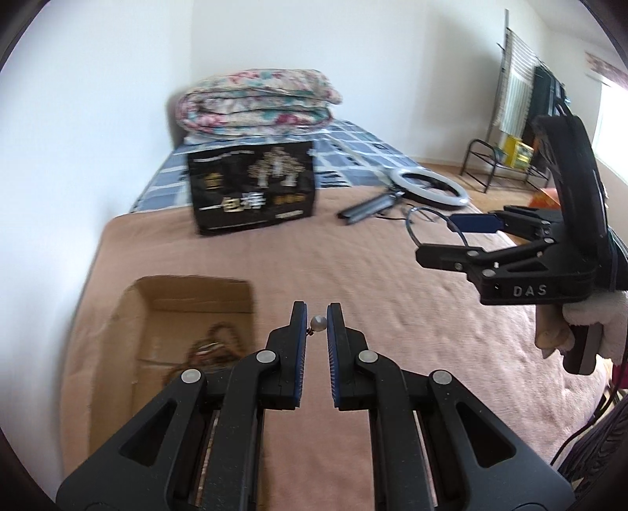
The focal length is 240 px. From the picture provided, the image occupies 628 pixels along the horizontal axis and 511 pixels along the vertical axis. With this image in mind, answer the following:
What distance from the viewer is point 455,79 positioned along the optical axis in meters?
1.38

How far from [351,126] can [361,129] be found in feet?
0.26

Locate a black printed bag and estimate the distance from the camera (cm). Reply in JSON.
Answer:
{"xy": [251, 189], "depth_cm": 40.2}

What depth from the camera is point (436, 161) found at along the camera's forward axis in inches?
73.97

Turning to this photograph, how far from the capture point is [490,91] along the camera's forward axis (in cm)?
145.4

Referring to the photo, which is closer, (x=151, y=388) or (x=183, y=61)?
(x=151, y=388)

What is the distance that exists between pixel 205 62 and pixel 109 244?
1.26 meters

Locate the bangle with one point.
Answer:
(412, 228)

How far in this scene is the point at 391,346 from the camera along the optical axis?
27.4 centimetres

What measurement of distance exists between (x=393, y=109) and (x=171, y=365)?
187.5cm

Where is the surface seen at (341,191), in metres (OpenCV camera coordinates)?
(0.063, -0.136, 0.568)

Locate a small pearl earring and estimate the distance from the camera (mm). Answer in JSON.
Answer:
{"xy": [318, 323], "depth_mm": 119}

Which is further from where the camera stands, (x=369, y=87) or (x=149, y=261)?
(x=369, y=87)

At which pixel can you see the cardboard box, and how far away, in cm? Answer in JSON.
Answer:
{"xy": [130, 315], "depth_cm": 22.3}

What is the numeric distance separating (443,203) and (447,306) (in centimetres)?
32.5

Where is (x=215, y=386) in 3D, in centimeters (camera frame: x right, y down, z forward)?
(-3.3, 4.6, 6.7)

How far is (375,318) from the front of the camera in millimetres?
306

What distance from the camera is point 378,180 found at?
2.222ft

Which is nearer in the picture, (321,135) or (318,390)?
(318,390)

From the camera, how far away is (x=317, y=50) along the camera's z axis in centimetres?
112.3

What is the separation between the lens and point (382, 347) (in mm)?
273
